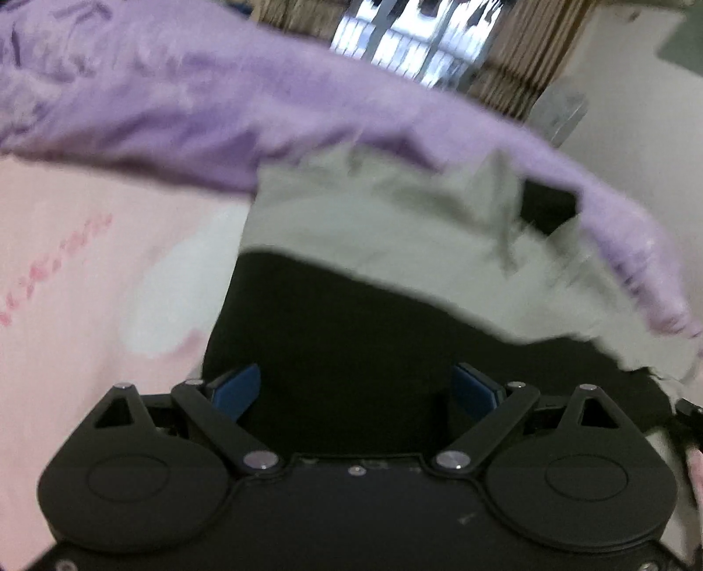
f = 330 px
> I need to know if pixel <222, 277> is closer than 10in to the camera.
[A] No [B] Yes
[B]
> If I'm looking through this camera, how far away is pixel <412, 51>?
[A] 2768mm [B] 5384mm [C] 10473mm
[A]
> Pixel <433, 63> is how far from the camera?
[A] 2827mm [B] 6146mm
[A]
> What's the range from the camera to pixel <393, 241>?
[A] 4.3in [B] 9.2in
[B]
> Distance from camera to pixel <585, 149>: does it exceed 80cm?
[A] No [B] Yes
[B]
